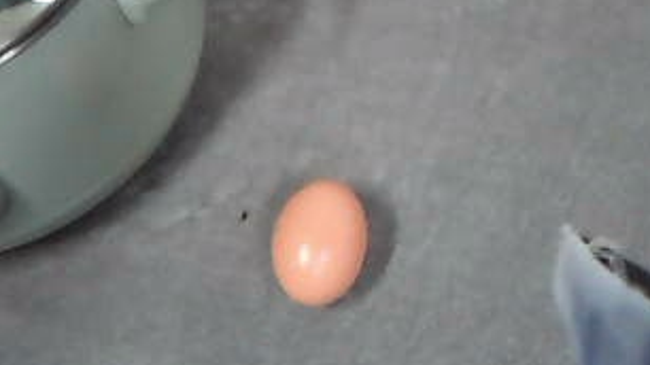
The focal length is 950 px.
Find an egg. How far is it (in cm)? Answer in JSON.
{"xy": [323, 221], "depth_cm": 42.3}
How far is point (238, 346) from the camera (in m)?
0.433
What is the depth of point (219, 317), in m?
0.444
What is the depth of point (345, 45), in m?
0.521
